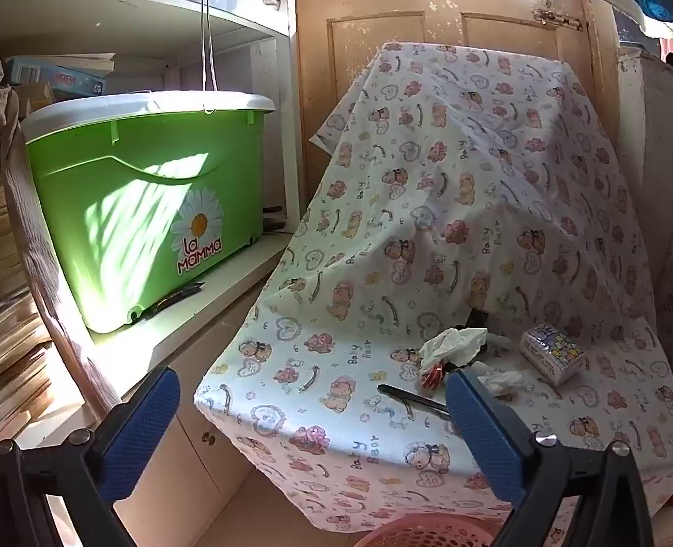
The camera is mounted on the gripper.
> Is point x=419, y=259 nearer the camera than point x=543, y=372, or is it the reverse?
That's point x=543, y=372.
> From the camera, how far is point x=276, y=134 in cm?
Depth: 58.8 cm.
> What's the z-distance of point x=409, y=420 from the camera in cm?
Estimated at 25.4 cm.
